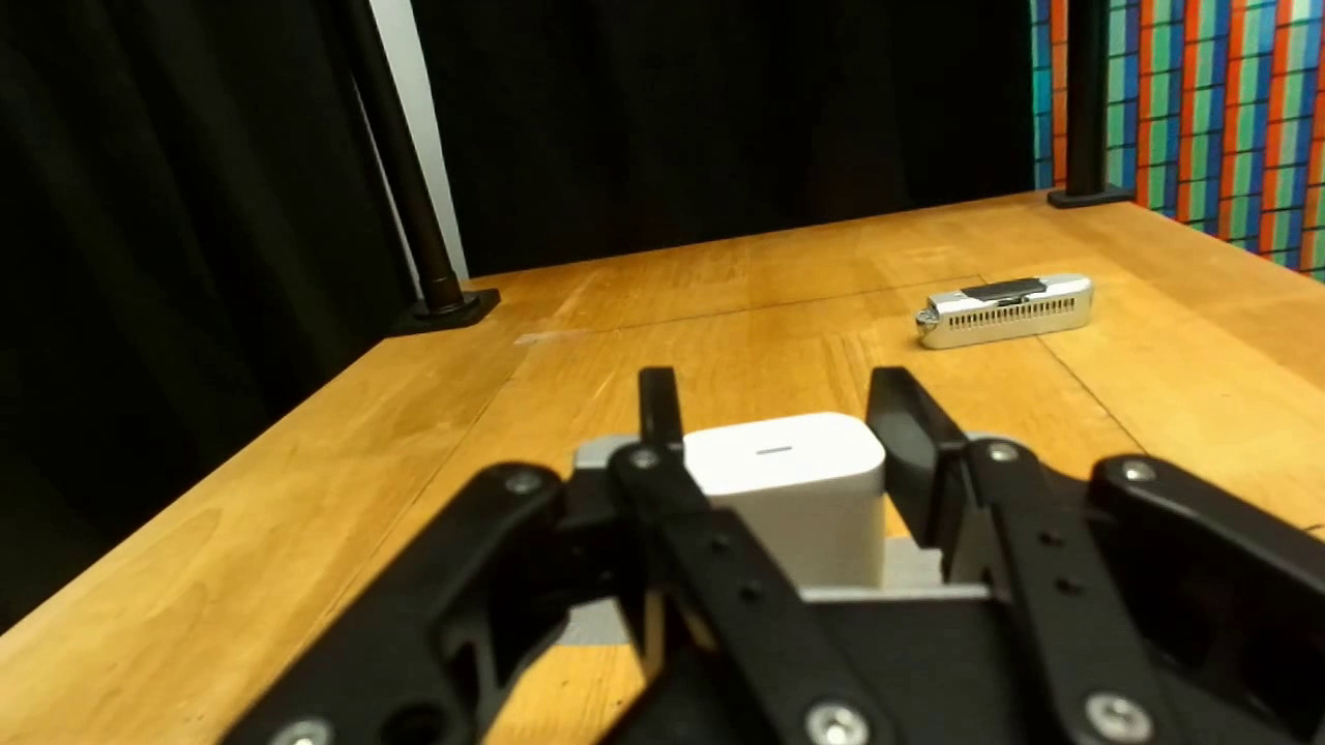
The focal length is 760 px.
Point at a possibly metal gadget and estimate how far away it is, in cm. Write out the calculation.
Location: (1028, 306)
Endpoints: (916, 323), (1092, 296)
Size in the image = sqrt((1092 - 916)^2 + (323 - 296)^2) = 178 px
True size: about 9.1 cm
Depth = focal length * true size / size in the image = 760 * 9.1 / 178 = 38.9 cm
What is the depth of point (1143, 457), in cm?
12.1
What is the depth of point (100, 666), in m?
0.286
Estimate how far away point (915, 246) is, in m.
0.614
